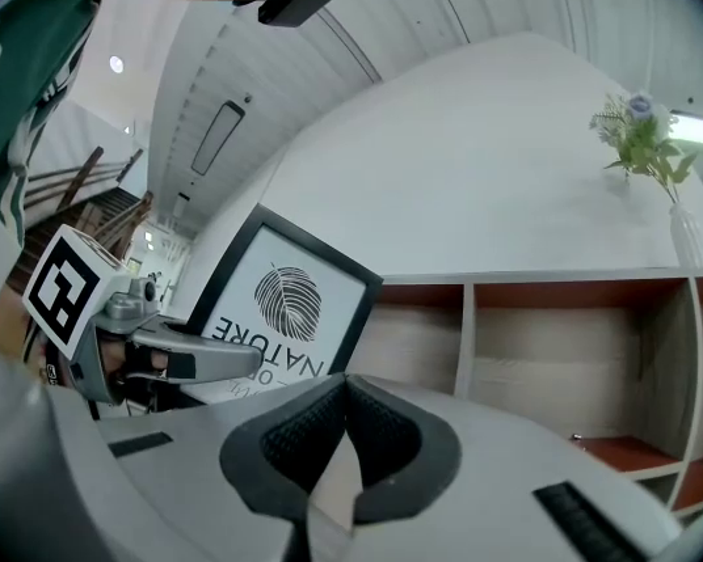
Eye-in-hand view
What is the depth value of pixel (282, 123)? 62 in
Is pixel (360, 203) nearer to the camera than pixel (163, 231), or the other way round? Pixel (360, 203)
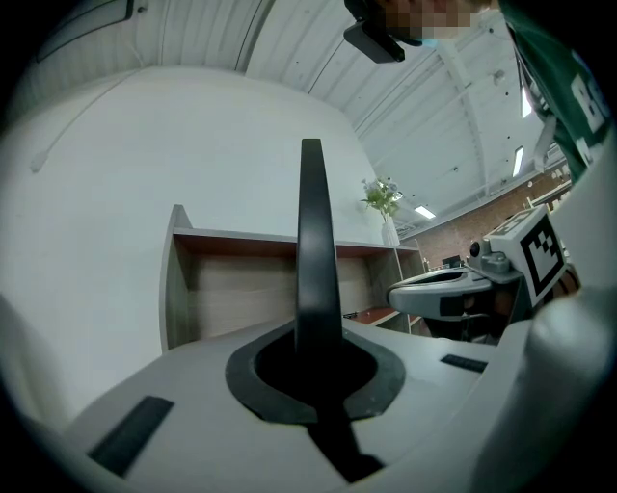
What is the depth value of pixel (196, 320)? 10 in
Is pixel (404, 137) nearer to the camera than pixel (415, 218), or the other way round? Pixel (404, 137)
